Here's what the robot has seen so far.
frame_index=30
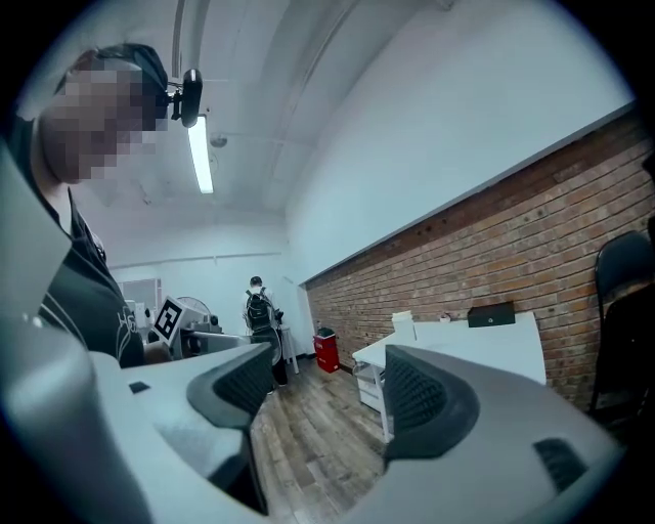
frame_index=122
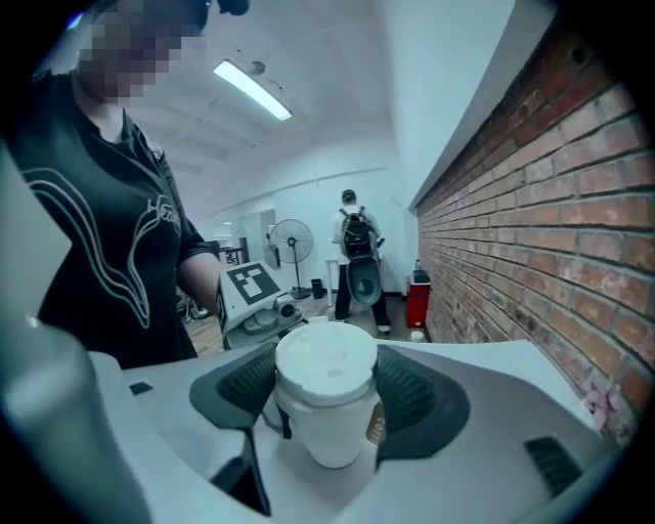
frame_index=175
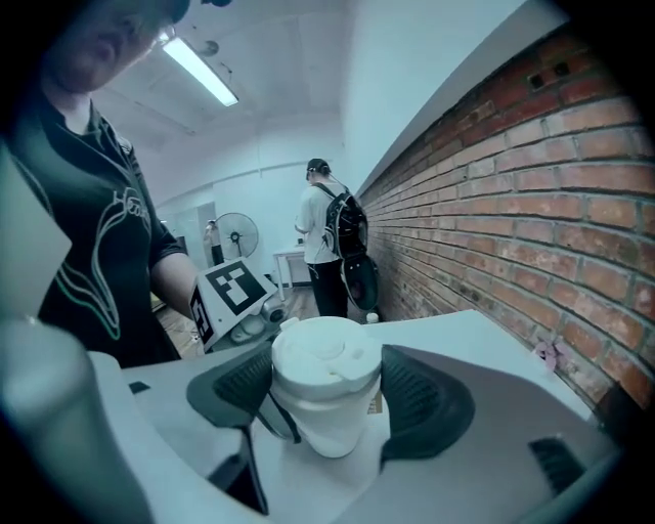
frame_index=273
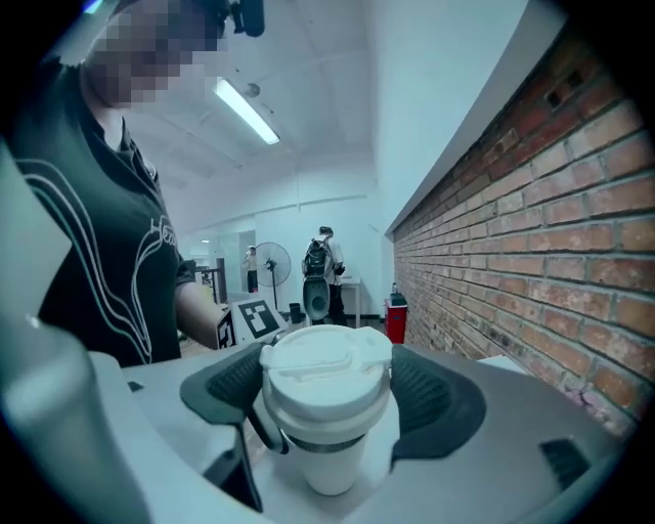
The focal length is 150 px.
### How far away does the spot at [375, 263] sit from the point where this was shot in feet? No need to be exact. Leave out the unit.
8

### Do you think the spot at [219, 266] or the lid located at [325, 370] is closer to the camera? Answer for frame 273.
lid located at [325, 370]

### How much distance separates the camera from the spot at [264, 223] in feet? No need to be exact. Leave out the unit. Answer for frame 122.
10

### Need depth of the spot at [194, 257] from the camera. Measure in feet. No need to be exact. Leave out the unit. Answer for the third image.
8

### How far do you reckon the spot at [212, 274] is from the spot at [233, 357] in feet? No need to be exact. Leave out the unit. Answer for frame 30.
9

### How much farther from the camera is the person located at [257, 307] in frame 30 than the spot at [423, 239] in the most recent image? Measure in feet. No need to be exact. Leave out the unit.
2

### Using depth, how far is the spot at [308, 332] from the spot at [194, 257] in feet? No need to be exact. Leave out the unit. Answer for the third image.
11

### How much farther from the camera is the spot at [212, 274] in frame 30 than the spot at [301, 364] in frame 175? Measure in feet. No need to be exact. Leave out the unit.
7

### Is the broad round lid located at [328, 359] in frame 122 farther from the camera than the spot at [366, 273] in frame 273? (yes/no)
no

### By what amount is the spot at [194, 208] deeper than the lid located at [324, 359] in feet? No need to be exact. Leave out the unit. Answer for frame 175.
7

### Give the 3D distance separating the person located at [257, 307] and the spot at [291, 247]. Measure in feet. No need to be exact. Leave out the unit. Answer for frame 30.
5

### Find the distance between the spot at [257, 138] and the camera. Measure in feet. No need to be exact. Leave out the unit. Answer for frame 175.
6

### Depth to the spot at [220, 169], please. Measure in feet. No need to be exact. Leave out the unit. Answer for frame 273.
9

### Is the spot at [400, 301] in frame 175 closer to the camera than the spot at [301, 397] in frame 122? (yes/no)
no

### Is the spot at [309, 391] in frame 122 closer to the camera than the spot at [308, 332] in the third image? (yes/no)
yes

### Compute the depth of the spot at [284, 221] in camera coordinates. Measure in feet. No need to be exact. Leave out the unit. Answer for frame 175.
8

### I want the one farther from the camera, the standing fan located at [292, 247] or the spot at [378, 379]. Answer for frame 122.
standing fan located at [292, 247]

